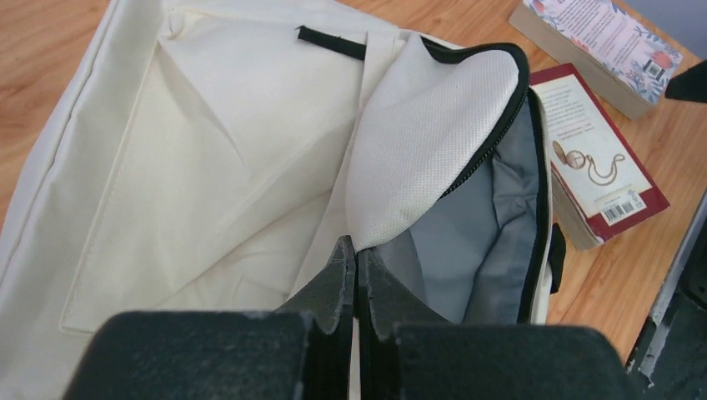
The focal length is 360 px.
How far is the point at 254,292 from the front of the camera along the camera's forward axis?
27.7 centimetres

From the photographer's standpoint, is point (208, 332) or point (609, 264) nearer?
point (208, 332)

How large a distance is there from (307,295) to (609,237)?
1.177 ft

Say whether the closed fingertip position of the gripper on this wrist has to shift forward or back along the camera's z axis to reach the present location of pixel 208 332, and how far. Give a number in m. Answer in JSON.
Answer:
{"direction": "back", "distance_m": 0.117}

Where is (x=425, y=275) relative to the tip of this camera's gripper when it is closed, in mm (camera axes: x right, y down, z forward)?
(56, 42, 149)

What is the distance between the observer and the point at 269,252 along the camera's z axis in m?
0.287

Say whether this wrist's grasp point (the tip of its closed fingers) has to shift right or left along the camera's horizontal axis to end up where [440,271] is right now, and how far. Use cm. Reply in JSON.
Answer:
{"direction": "right", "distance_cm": 6.9}

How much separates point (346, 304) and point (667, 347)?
1.322ft

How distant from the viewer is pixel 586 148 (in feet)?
1.260

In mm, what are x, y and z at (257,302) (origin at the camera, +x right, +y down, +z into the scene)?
(-79, 76, 275)

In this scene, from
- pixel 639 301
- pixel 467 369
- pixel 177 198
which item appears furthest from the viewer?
pixel 639 301

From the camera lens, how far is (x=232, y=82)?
0.296 metres

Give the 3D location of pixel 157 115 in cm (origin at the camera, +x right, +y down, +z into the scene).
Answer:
(-16.9, -7.3, 29.8)

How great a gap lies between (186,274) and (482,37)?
0.415 meters

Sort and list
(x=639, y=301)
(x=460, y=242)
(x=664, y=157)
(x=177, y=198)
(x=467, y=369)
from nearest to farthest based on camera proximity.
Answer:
(x=467, y=369), (x=177, y=198), (x=460, y=242), (x=639, y=301), (x=664, y=157)

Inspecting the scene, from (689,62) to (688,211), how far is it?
0.238 metres

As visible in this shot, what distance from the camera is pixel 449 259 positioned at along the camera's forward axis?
1.007 feet

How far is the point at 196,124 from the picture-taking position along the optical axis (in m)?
0.294

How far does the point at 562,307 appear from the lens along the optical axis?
1.091 feet

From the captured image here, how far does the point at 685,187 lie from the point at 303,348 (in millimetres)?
540

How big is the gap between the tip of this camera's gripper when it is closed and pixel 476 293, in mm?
185

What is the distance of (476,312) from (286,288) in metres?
0.152

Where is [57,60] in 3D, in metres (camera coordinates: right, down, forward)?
(-0.278, -0.132, 0.328)

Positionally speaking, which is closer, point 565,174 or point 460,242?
point 460,242

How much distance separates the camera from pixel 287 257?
0.287 meters

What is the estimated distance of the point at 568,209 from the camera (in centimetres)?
35.2

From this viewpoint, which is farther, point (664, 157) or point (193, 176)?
point (664, 157)
